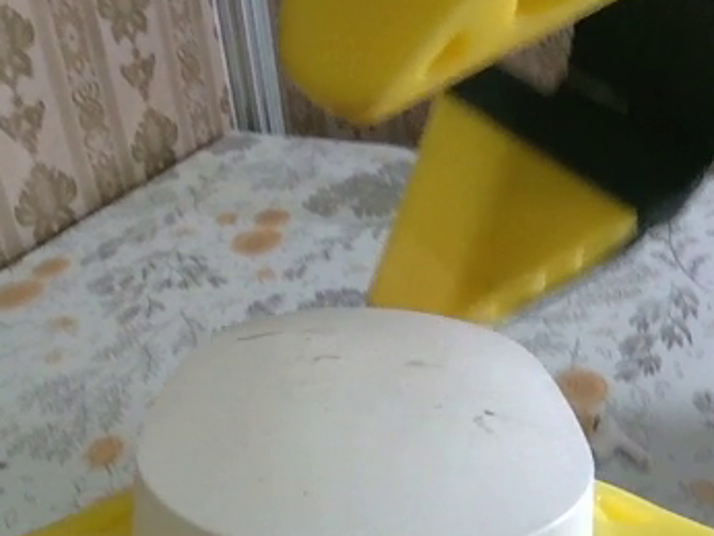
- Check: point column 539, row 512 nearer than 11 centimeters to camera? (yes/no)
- Yes
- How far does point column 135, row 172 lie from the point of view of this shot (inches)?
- 30.1 inches
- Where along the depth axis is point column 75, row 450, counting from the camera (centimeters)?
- 42.9 centimeters
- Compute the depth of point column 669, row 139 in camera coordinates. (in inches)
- 7.2 inches
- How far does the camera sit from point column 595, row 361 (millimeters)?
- 454 millimeters
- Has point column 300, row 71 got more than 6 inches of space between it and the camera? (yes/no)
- No
